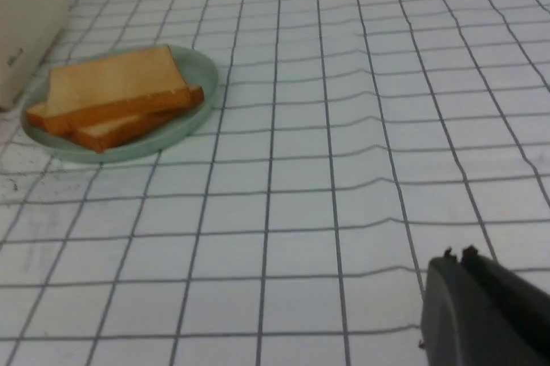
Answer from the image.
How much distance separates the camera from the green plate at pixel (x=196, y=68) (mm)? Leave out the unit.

518

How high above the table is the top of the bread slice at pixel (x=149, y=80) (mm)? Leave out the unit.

45

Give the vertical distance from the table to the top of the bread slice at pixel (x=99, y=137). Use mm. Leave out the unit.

32

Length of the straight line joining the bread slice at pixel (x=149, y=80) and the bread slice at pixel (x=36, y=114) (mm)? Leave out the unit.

108

